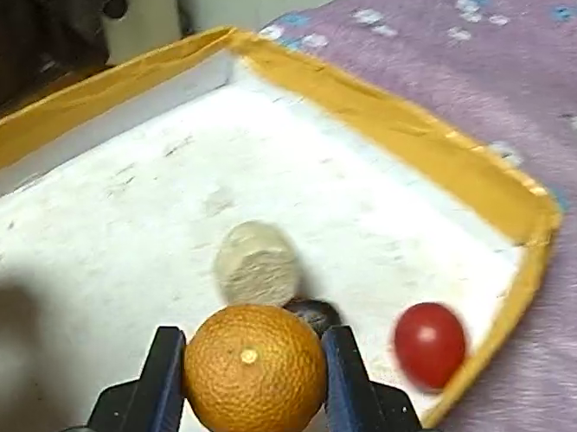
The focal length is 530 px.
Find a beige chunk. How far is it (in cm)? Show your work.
Location: (258, 265)
Edge pixels: (215, 261), (298, 264)
Span in pixels = √((298 - 215)² + (264 - 261)²) = 83 px
Actual span ≈ 3.0 cm
Distance from the camera = focal length × actual span / span in pixels = 530 × 3.0 / 83 = 19.2 cm
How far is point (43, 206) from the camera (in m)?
0.250
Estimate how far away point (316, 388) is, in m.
0.101
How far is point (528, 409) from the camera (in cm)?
16.6
